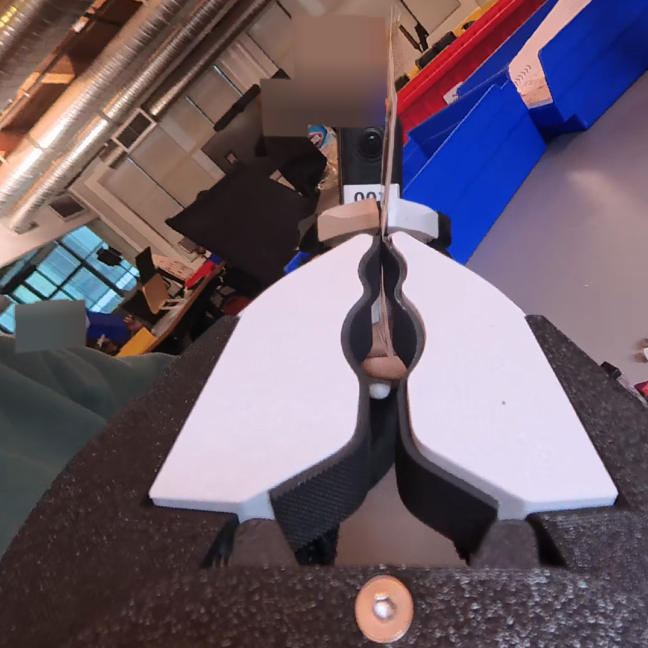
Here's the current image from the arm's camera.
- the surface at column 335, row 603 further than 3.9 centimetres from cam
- Yes
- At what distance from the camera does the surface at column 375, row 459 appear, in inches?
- About 13.5 inches.
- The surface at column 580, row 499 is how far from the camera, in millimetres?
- Approximately 63 millimetres.
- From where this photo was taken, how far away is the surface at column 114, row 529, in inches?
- Looks like 2.7 inches.
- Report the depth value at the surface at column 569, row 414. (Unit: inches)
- Depth: 2.9 inches.
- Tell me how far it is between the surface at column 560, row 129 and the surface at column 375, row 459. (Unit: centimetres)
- I get 42.1 centimetres.
